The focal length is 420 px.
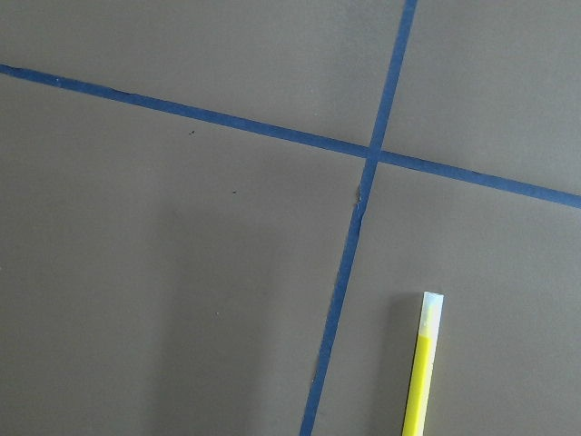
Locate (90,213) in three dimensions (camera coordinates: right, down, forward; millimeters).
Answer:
(-179, -3, 374)

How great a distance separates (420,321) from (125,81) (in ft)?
1.091

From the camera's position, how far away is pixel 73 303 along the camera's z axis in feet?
1.217

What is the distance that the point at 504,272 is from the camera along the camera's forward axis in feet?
1.164

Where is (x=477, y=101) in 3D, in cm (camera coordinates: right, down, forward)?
(16.0, -9.9, 36.1)

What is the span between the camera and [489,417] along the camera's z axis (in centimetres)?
35.1

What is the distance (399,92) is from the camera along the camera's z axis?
0.365 metres

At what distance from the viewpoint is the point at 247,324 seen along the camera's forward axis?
1.192 ft

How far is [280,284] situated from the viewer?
363 millimetres

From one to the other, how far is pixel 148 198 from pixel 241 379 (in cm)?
17.7

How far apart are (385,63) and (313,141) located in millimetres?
92

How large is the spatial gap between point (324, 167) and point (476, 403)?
0.777 feet

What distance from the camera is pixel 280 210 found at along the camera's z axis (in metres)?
0.366

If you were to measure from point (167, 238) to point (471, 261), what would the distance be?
0.863 feet

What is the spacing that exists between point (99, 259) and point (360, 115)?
26.2cm

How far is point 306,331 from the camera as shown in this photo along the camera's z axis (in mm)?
361

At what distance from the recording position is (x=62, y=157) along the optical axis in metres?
0.377

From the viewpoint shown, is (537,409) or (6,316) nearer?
(537,409)

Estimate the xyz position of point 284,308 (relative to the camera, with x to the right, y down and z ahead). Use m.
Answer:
(-0.006, 0.079, 0.362)
